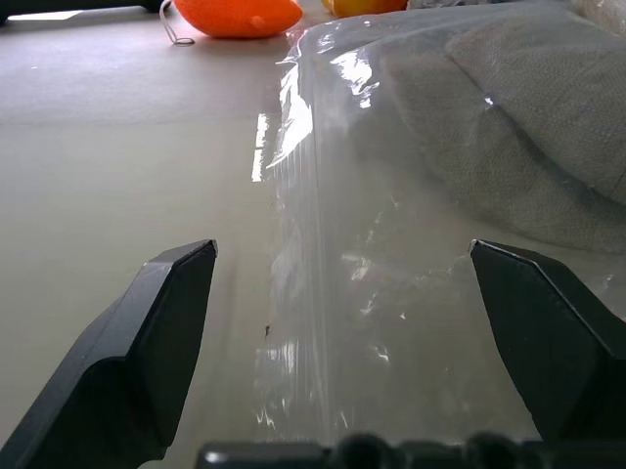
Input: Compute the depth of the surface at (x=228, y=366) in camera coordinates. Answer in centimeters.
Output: 9.4
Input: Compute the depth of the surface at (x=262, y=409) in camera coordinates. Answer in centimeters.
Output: 8.8
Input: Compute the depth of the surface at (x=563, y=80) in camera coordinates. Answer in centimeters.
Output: 12.0
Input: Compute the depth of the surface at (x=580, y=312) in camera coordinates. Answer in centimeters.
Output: 6.4
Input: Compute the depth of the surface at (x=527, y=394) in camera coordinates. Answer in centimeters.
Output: 7.4
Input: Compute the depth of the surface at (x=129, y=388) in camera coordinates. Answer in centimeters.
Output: 6.1
